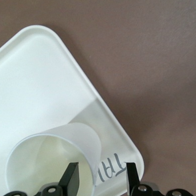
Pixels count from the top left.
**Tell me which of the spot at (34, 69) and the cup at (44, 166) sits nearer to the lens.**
the cup at (44, 166)

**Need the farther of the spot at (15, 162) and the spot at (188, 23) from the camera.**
the spot at (188, 23)

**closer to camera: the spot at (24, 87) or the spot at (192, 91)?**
the spot at (192, 91)

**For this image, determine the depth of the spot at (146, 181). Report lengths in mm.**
226mm

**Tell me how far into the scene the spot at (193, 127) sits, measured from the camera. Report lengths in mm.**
209mm

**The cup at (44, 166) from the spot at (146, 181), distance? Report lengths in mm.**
120mm

